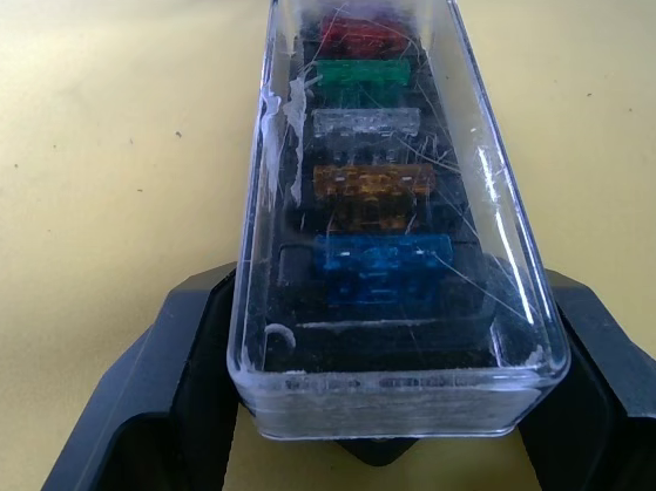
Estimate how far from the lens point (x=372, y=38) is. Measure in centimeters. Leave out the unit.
11.8
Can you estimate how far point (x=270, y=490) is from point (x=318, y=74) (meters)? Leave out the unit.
0.090
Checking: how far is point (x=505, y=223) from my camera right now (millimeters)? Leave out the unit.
81
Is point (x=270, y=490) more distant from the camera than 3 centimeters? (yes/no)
yes
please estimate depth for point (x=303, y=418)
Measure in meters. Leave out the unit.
0.071
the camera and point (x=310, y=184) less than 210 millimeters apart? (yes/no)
yes
